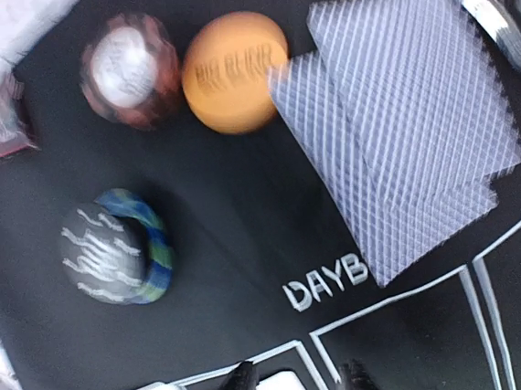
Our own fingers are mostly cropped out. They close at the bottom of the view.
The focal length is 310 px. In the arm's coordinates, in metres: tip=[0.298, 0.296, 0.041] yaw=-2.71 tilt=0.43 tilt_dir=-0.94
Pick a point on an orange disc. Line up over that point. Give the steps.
Orange disc: pixel (232, 53)
Spot straight below the gripper: (305, 334)
Gap right in the image: about -0.028 m
Gap up in the image: about 0.122 m
Image right, in the arm's axes = (cos(yaw), sin(yaw)) = (cos(-2.71), sin(-2.71)) = (-0.908, -0.418)
Image up, in the arm's axes = (-sin(yaw), cos(yaw)) = (0.418, -0.908)
Move = gap right * image right + gap up * image up = -0.028 * (-0.908, -0.418) + 0.122 * (0.418, -0.908) = (0.076, -0.099) m
Goal = tip + move = (0.298, 0.296) + (0.076, -0.099) = (0.374, 0.197) m
Length of the move = sqrt(0.076^2 + (-0.099)^2) = 0.125 m
Already lined up (within 0.02 m)? 0.125 >= 0.02, so no
